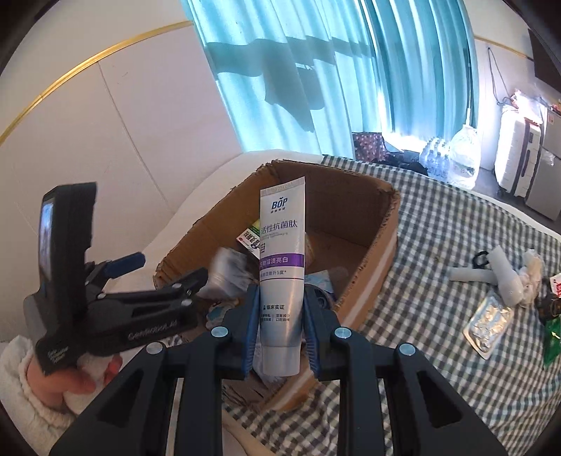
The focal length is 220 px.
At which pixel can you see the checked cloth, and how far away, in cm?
[438, 238], 30.5 cm

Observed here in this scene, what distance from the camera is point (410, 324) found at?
0.243 meters

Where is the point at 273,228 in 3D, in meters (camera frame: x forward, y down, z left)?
(0.122, -0.004, 0.004)

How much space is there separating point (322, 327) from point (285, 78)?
3.295 ft

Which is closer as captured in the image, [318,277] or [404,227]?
[318,277]

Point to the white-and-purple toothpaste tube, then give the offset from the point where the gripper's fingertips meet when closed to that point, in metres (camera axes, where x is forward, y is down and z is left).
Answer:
(282, 260), offset (-0.017, -0.024, 0.001)

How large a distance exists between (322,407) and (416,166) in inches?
64.07

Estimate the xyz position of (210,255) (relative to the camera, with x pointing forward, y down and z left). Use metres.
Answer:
(0.325, 0.032, 0.111)

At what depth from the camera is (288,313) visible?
0.341ft

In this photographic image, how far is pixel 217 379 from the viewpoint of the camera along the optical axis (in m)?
0.057

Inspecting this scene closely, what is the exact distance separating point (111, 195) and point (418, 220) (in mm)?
748

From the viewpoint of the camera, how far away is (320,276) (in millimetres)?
314

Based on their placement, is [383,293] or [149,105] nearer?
[383,293]

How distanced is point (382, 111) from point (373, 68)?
1.413 feet

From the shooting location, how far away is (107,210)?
46.6 cm

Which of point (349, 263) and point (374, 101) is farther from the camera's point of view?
point (374, 101)

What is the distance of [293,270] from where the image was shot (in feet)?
0.361

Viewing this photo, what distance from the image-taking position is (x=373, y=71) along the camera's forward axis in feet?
4.399

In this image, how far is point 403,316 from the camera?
0.255 meters
